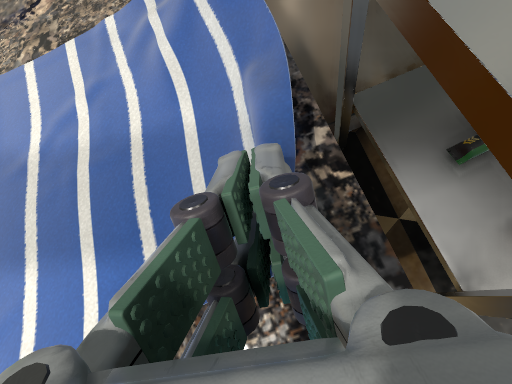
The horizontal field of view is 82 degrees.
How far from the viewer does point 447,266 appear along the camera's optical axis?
2.323 feet

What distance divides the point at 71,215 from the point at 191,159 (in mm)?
109

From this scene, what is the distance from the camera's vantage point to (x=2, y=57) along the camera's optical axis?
329 millimetres

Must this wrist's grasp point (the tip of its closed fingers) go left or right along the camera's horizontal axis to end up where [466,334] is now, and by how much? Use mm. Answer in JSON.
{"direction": "right", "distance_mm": 21}

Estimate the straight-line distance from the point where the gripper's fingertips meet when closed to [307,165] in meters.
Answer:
0.092

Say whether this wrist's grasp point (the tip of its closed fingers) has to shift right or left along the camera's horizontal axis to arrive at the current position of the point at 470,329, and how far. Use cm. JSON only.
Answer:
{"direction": "right", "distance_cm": 2.2}

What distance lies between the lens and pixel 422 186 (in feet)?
2.555

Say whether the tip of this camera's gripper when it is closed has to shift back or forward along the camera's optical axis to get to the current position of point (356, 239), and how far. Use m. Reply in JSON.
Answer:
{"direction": "forward", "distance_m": 0.057}

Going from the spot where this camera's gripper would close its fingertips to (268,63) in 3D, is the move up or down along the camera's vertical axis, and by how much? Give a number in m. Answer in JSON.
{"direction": "up", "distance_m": 0.095}

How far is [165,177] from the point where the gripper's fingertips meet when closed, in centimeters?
12.6

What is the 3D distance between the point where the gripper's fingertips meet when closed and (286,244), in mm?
49

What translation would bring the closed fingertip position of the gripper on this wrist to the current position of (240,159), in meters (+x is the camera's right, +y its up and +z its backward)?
(-0.009, 0.023, 0.007)

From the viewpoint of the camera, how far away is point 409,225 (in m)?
1.035

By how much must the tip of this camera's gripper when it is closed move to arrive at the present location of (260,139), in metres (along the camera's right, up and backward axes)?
(0.000, 0.039, -0.040)

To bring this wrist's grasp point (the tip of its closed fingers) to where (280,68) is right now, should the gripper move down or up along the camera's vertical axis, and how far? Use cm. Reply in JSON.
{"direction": "up", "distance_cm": 8.8}

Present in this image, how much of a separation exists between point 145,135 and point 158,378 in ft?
0.773

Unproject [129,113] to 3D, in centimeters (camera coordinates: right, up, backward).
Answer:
(-11.2, 6.9, -26.0)

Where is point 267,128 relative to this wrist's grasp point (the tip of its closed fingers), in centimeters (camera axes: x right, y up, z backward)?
(0.4, 4.6, -4.1)

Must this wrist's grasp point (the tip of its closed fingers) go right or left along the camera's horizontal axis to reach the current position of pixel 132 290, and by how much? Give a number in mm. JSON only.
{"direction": "left", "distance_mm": 28}

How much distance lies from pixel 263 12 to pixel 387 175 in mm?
1028
